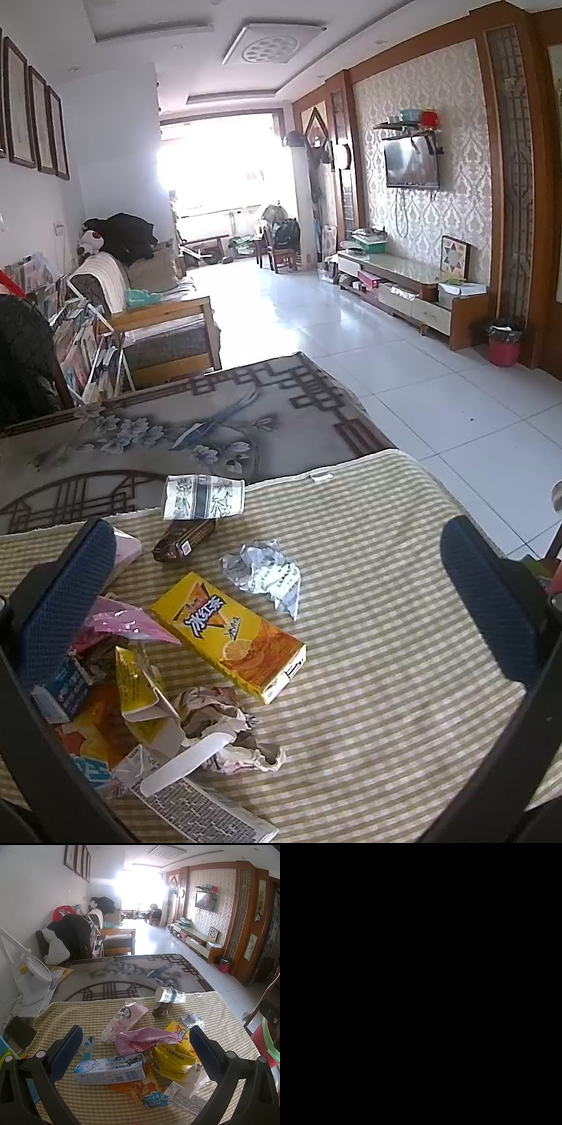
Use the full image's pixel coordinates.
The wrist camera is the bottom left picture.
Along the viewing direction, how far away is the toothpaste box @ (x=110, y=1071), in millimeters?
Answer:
201 mm.
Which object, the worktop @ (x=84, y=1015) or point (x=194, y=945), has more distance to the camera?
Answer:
Point (x=194, y=945) is further away.
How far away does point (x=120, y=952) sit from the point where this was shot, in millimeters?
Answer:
Maybe 2096 mm.
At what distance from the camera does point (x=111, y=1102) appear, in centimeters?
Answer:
It's roughly 19.6 cm from the lens.
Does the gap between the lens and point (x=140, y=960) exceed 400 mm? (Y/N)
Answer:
Y
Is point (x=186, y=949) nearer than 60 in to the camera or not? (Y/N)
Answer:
N
